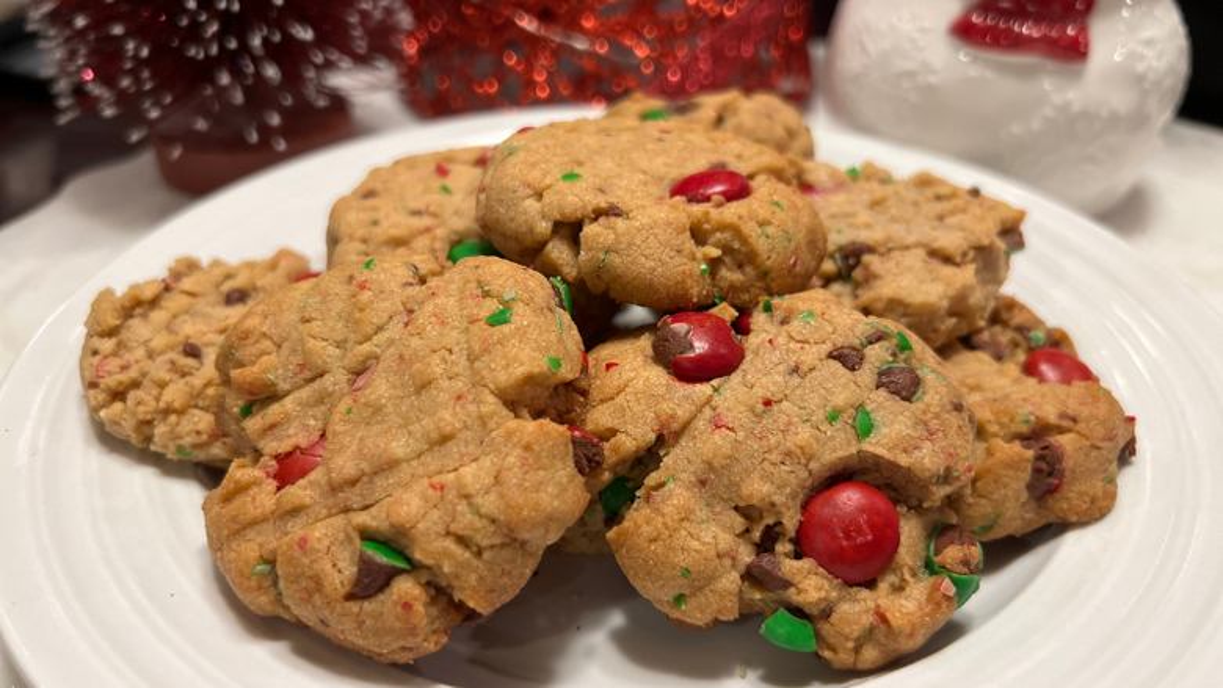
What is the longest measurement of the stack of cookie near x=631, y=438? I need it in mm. 153mm
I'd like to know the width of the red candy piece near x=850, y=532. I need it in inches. 0.5in
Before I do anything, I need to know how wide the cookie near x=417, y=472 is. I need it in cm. 5.8cm
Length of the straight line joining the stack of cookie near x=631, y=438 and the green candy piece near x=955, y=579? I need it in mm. 51mm
